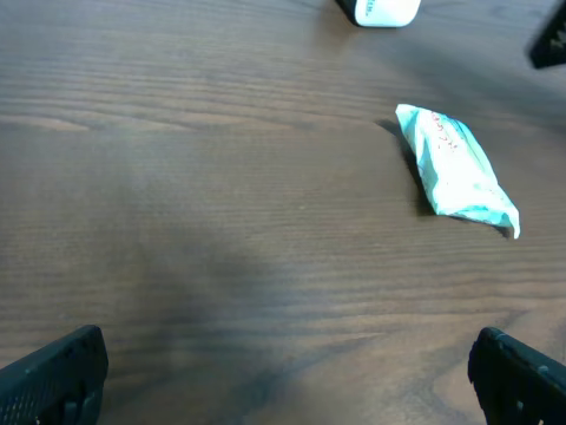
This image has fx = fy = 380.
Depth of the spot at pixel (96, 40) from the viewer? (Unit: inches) The spot at pixel (96, 40) sits about 13 inches away.
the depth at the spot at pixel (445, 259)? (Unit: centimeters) Around 27 centimeters.
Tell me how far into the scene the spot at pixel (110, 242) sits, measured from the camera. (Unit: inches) Close to 9 inches.
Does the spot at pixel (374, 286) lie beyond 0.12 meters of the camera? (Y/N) Y
